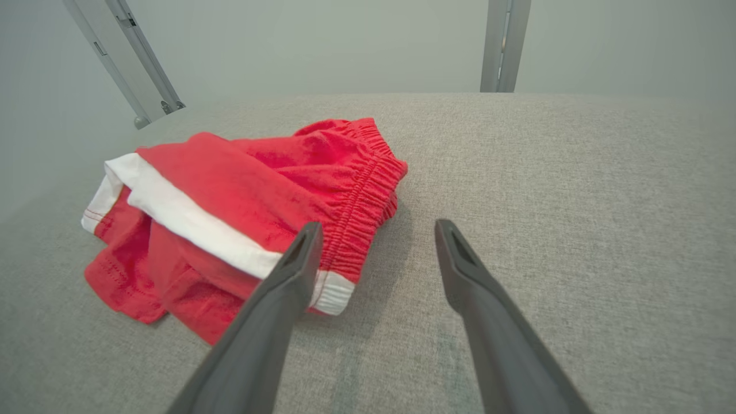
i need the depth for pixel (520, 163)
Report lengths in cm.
about 22.5 cm
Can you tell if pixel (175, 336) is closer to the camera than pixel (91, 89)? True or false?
true
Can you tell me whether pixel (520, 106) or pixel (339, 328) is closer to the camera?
pixel (339, 328)
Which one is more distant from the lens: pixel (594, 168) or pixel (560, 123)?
pixel (560, 123)
